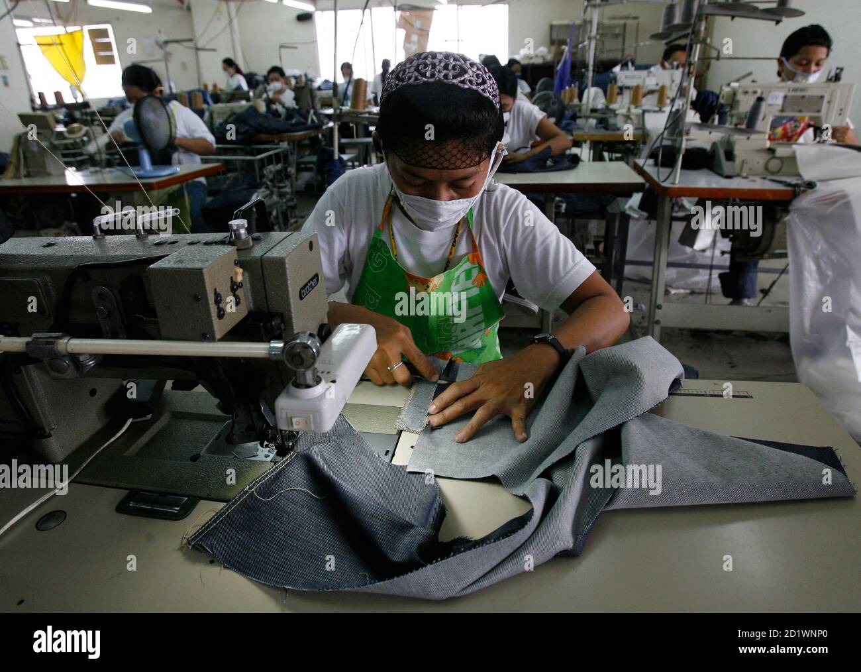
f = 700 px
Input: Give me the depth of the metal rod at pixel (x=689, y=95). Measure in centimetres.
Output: 188.0 cm.
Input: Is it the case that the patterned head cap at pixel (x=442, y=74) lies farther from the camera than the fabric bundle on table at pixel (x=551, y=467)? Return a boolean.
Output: True
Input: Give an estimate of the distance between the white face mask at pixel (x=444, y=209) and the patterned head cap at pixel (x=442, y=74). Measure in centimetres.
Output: 19.2 cm.
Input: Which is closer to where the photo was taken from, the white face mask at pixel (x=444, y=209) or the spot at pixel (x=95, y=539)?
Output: The spot at pixel (x=95, y=539).
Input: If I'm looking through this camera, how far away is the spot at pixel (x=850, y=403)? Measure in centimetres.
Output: 165.5 cm.
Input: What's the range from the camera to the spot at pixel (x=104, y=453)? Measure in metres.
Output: 0.889 m.
